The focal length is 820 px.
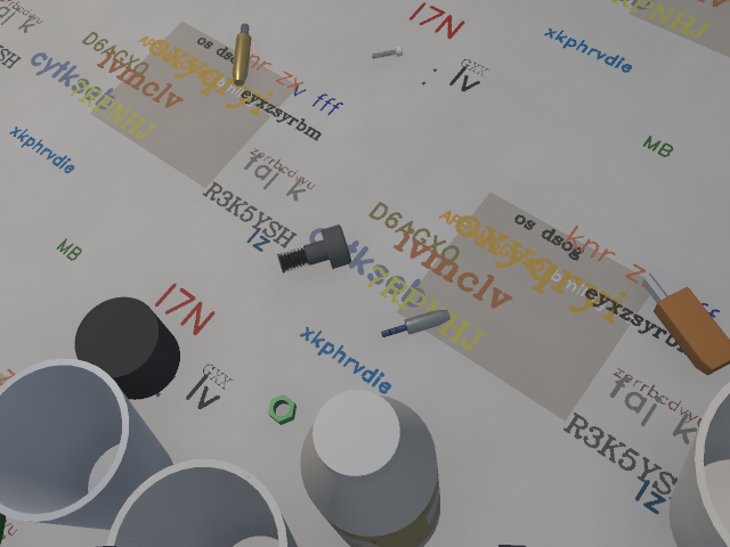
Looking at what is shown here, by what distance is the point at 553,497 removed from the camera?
1.299ft

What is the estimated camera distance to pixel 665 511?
389mm

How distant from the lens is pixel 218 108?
0.520 m

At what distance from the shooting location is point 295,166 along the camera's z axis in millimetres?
494

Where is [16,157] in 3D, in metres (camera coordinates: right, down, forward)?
(-0.224, -0.075, 0.519)

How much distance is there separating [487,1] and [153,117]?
230mm

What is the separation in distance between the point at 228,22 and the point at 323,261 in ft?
0.648

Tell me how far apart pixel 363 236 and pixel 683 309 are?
0.174m

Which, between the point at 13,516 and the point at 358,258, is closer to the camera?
the point at 13,516

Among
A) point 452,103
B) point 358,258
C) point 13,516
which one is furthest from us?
point 452,103

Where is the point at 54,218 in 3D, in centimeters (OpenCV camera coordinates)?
(-19.1, -3.4, 49.6)

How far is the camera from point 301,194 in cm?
48.5

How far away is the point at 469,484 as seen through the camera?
402 millimetres

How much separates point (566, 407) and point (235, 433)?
17.0cm

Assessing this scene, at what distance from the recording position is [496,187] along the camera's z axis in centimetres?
47.4

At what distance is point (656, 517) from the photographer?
38.8 cm
